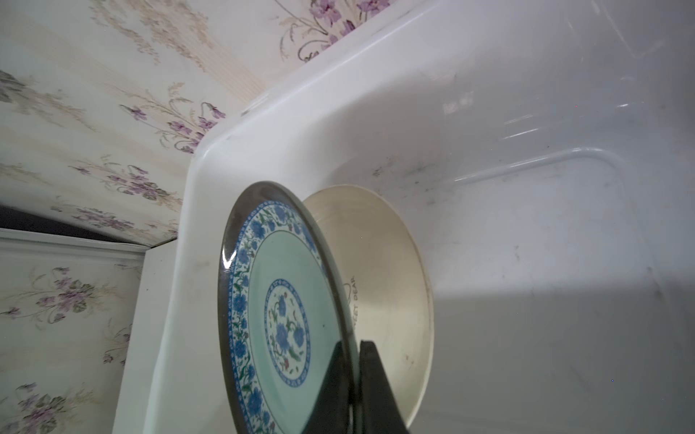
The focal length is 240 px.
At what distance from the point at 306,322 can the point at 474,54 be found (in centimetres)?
19.0

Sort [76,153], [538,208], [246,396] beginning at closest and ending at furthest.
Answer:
[246,396] < [538,208] < [76,153]

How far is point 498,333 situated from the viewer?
203mm

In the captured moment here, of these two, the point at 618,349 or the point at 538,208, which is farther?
the point at 538,208

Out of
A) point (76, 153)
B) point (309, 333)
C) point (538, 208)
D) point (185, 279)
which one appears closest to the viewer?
point (309, 333)

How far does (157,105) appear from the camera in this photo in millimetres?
282

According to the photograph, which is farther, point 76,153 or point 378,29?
point 76,153

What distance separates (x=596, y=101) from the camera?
187 millimetres

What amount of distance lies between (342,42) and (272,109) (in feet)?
0.253

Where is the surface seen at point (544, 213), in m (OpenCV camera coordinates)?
(0.163, -0.001, 0.205)

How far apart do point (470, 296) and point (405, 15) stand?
0.692 feet

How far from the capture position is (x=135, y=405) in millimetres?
501

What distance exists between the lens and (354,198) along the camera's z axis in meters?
0.210

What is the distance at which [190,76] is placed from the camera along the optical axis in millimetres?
250

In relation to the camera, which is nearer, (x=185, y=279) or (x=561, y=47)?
(x=561, y=47)

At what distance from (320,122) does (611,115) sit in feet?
0.769

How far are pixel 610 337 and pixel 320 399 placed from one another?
0.719 feet

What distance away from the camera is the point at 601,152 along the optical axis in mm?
194

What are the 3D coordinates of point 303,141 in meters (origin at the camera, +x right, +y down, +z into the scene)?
(-0.048, -0.069, 0.245)

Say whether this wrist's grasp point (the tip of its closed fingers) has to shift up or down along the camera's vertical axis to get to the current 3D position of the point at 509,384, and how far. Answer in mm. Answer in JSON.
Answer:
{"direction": "down", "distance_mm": 76}

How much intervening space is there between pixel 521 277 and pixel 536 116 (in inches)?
5.03

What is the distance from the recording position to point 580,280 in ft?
0.605

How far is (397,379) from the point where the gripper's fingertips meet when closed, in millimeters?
103

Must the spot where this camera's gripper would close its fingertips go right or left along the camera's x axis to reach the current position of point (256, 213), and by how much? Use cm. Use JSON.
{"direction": "left", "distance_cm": 5.6}

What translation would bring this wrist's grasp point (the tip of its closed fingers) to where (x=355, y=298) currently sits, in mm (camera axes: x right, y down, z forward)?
(4, 17, 117)

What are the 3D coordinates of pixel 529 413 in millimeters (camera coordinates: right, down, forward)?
(134, 140, 183)

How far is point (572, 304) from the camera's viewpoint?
0.602ft
